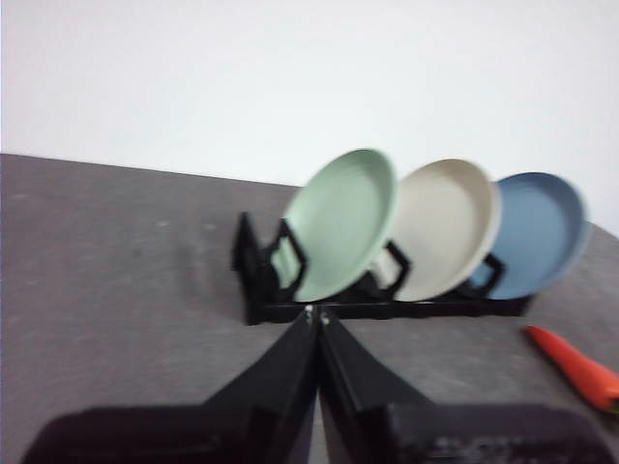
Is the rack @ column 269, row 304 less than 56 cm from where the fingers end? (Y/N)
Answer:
Y.
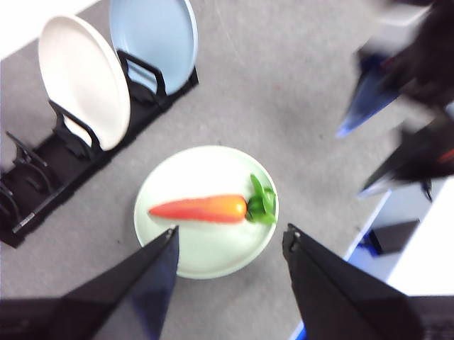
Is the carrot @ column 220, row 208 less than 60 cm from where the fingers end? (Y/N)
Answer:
Y.
